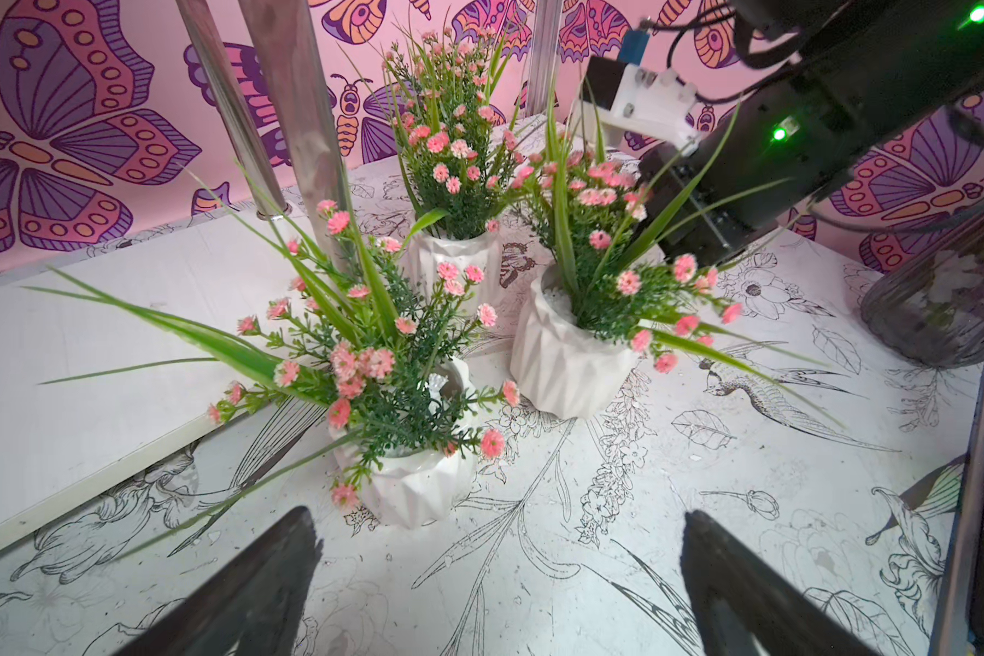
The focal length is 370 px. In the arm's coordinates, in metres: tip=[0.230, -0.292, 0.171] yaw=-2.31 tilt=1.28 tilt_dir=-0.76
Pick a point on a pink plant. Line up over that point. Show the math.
Pink plant: pixel (567, 352)
Going straight down, the gripper lands at: (482, 637)
Offset right in the image ~ 0.049 m
Offset up in the image ~ 0.130 m
Image right, in the arm's axes = (cos(yaw), sin(yaw)) = (cos(-2.31), sin(-2.31)) = (-0.674, -0.739)
Image up, in the arm's axes = (-sin(yaw), cos(yaw)) = (0.739, -0.674)
Move = offset right * image right + offset up * image up = 0.049 * (-0.674, -0.739) + 0.130 * (0.739, -0.674) = (0.063, -0.124) m
Goal = tip + move = (0.230, -0.292) + (0.063, -0.124) = (0.293, -0.416) m
Distance to move = sqrt(0.063**2 + (-0.124)**2) = 0.139 m
Lined up already (within 0.02 m)? 0.139 >= 0.02, so no
